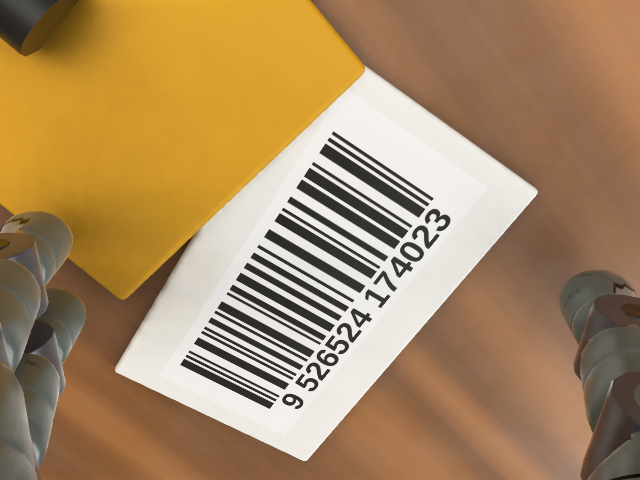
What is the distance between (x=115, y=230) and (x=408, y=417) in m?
0.123

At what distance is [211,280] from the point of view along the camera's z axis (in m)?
0.147

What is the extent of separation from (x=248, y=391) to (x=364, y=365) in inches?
1.67

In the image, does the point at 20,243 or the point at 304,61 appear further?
the point at 304,61

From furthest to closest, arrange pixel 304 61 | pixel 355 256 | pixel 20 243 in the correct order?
pixel 355 256
pixel 304 61
pixel 20 243

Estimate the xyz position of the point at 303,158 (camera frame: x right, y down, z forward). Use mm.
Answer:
(-5, -23, 132)

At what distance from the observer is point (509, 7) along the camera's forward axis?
121 mm

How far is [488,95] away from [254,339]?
0.105 metres

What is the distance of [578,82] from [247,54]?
0.299ft

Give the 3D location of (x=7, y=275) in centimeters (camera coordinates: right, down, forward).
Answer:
(-6.0, 0.7, 8.8)

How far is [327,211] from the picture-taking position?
0.138 metres

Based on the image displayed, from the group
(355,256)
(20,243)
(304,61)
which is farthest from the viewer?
(355,256)

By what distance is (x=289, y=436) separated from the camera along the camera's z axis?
0.565 feet

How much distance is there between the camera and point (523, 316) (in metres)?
0.157

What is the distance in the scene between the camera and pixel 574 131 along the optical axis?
133 mm

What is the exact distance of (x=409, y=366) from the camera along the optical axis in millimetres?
164

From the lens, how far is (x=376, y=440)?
17.7cm

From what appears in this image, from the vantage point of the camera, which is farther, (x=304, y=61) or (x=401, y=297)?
(x=401, y=297)

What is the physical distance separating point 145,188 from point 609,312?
0.404 ft

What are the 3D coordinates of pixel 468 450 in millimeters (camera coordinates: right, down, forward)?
(58, 82, 180)

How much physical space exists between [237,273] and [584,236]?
110mm

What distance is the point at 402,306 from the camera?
0.496 ft
